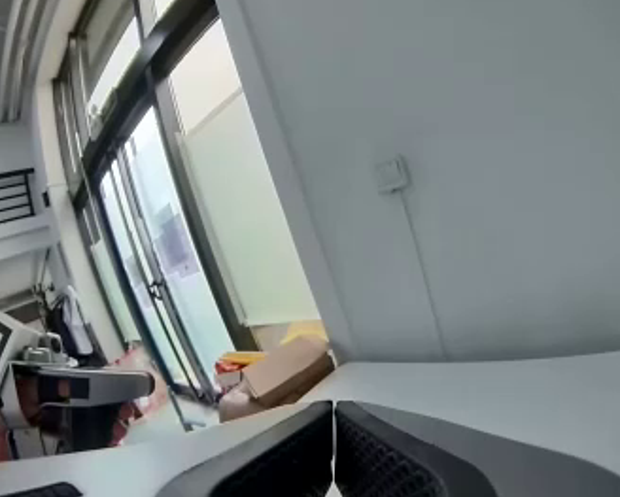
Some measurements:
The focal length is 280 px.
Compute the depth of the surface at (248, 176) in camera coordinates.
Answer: About 1.39 meters from the camera.
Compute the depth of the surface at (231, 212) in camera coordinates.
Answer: About 1.53 meters from the camera.
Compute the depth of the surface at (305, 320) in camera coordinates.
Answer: About 1.40 meters from the camera.
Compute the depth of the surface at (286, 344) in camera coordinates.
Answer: About 0.95 meters from the camera.
